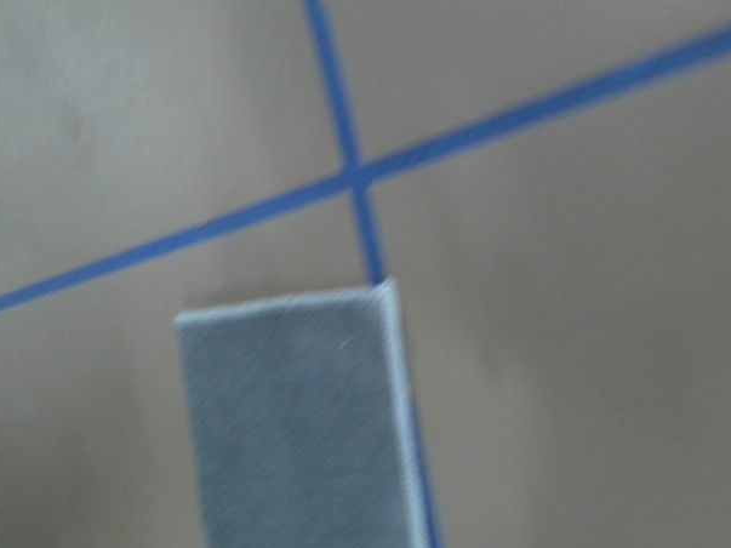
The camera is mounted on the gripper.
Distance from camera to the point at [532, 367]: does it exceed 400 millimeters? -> No.
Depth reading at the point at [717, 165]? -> 218 millimeters.
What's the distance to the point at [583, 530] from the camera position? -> 241 millimeters.
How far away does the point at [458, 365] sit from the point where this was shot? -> 260 millimeters.
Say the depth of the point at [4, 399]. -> 383 millimeters.
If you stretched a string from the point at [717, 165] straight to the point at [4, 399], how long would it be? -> 439 millimeters.
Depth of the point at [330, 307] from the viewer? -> 281 millimeters.
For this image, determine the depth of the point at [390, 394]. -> 270 millimeters.
